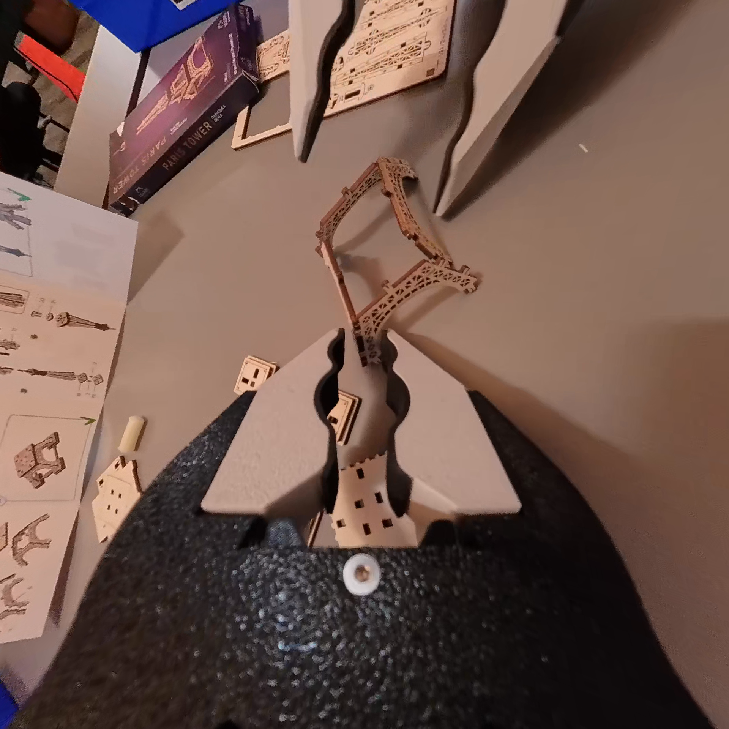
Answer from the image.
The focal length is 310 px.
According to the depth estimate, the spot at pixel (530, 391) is 12.3cm from the camera.
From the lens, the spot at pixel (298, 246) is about 19.3cm away.
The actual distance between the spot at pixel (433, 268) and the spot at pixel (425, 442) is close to 7.6cm.
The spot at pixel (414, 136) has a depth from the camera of 16.8cm.
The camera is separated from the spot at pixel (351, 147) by 18.8cm.
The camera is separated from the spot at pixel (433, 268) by 12.4cm.
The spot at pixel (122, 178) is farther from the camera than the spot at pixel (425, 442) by 20.6cm.
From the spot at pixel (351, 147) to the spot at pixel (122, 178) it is 24.1cm.
